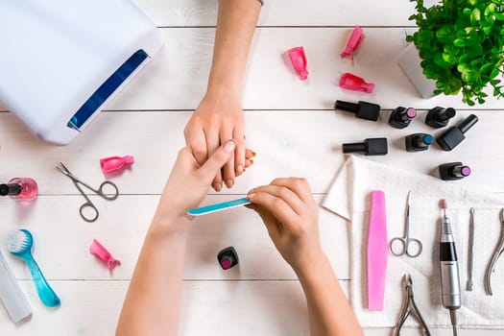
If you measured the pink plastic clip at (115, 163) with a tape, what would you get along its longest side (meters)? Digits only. 0.054
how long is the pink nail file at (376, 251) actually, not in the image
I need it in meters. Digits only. 0.183
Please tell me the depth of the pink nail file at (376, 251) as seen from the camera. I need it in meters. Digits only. 0.920
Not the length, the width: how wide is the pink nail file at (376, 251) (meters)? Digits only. 0.029
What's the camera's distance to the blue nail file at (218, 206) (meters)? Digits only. 0.772
